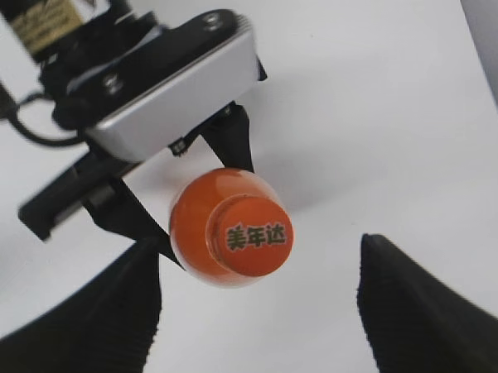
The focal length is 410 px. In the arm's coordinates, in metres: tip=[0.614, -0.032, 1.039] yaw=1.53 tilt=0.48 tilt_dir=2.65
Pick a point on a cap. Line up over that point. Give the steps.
Cap: at (249, 236)
Where the gripper would land: (245, 253)
Offset right in the picture ≈ 0.002 m
Offset up in the picture ≈ 0.006 m
Picture right, in the arm's axes = (cos(yaw), sin(yaw)) = (cos(1.53), sin(1.53)) = (0.041, 0.999)
Picture up, in the arm's axes = (-sin(yaw), cos(yaw)) = (-0.999, 0.041)
Move = offset right × picture right + offset up × picture up = 0.002 × (0.041, 0.999) + 0.006 × (-0.999, 0.041) = (-0.006, 0.002) m
Goal = tip + move = (0.614, -0.032) + (-0.006, 0.002) = (0.608, -0.030) m
Length of the move = √((-0.006)² + 0.002²) = 0.006 m
Lined up already (within 0.02 m)? 0.006 < 0.02, so yes
